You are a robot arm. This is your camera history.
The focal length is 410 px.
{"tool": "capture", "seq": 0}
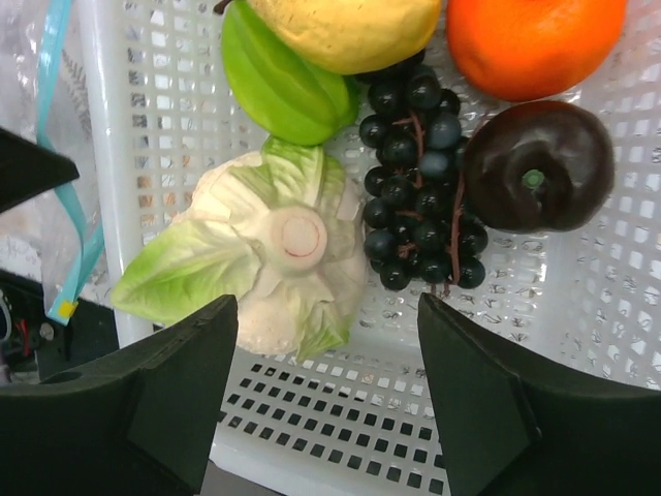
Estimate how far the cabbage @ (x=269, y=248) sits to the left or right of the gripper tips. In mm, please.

left: 28 mm

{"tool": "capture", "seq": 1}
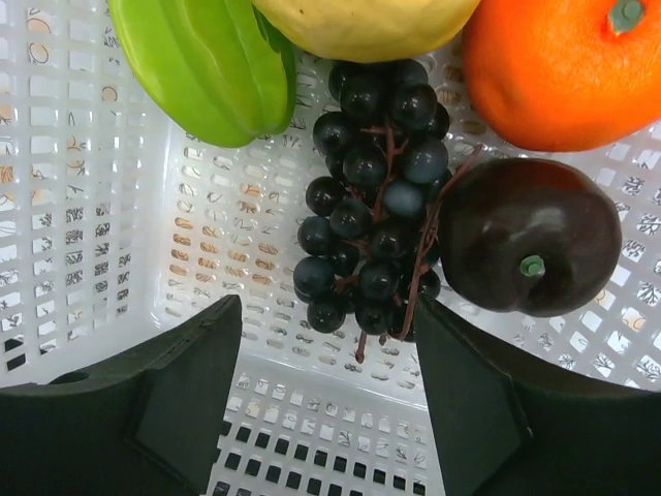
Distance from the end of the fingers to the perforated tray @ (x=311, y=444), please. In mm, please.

107 mm

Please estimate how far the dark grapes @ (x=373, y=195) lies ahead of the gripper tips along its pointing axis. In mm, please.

45 mm

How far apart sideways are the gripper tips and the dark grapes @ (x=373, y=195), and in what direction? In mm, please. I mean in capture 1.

right: 19 mm

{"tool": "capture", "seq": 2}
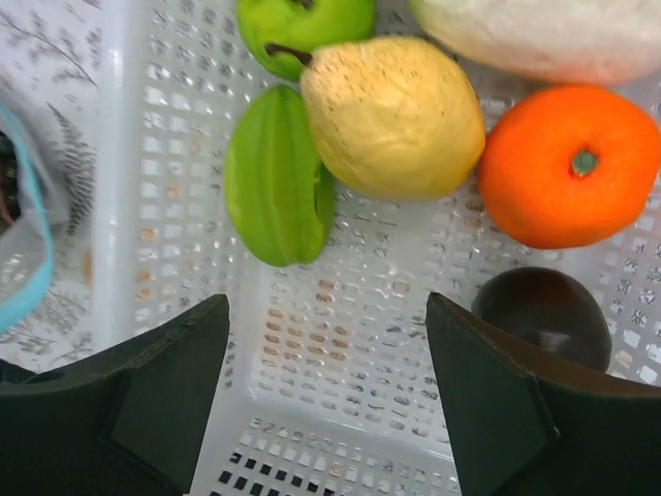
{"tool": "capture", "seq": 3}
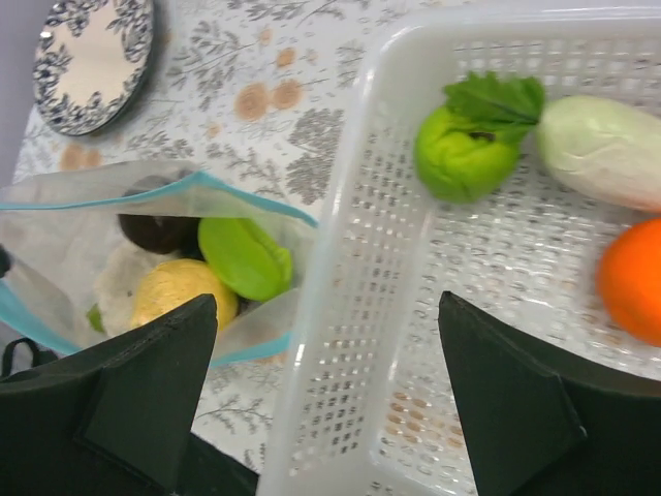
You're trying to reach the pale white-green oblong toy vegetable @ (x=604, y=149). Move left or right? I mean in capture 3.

right

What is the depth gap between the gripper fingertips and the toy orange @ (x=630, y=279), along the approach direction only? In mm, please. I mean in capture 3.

50 mm

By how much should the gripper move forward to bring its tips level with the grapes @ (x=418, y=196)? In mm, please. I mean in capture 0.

79 mm

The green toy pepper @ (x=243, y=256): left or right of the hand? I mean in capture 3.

left

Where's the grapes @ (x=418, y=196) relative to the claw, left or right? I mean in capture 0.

right

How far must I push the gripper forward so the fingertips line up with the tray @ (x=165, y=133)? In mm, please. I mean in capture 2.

88 mm

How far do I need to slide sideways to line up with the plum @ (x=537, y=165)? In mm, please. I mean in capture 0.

right: 86 mm

